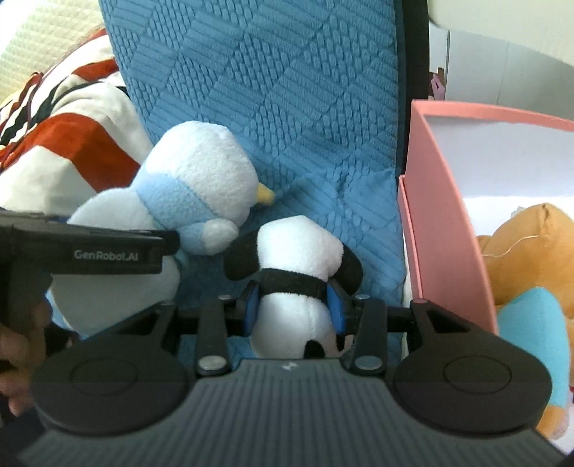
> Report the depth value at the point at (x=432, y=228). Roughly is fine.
15 cm
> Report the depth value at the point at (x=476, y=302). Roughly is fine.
9 cm
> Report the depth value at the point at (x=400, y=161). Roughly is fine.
25 cm
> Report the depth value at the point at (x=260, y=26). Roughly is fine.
20 cm
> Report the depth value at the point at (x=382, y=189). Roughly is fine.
27 cm
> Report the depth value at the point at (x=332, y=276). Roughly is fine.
14 cm
